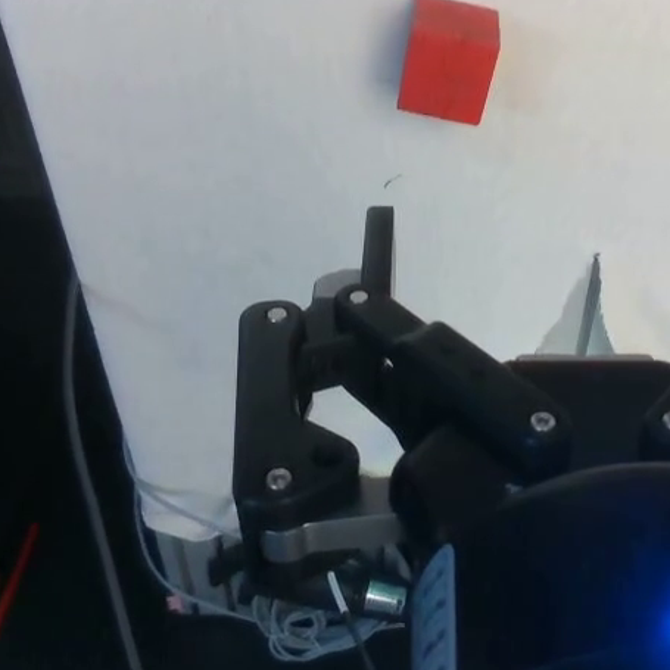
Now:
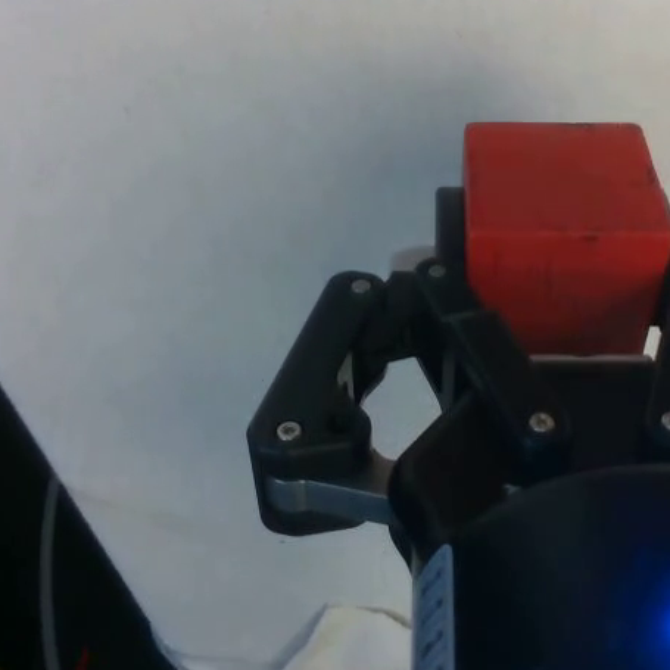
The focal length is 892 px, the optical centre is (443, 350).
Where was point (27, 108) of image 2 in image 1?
[138, 8]
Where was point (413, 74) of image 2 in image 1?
[403, 12]
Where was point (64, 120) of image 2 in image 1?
[162, 19]
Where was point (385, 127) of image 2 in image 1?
[380, 46]
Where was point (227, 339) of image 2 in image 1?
[244, 198]
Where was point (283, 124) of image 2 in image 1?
[313, 37]
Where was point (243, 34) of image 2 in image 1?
out of view
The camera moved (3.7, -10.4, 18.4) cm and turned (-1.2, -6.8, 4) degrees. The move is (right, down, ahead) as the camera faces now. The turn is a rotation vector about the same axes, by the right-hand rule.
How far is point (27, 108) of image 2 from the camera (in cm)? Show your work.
Match in image 1: (138, 8)
Lens distortion: small
With the camera's turn undone = (138, 8) rotated by (1.2, 6.8, -4) degrees = (227, 16)
Shift in x = 227 - 27 = 200 px
Pixels from centre = 227 - 443 = -216 px
Depth = (focal length · move right - pixels from centre · move ahead) / shift = (892 · 3.7 - (-216) · 18.4) / 200 = (3300.4 - (-3974.4)) / 200 = 7274.8 / 200 = 36.4 cm
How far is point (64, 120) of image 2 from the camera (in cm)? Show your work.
Match in image 1: (162, 19)
Lens distortion: small
With the camera's turn undone = (162, 19) rotated by (1.2, 6.8, -4) degrees = (251, 25)
Shift in x = 251 - 64 = 187 px
Pixels from centre = 251 - 443 = -192 px
Depth = (focal length · move right - pixels from centre · move ahead) / shift = (892 · 3.7 - (-192) · 18.4) / 187 = (3300.4 - (-3532.8)) / 187 = 6833.2 / 187 = 36.5 cm
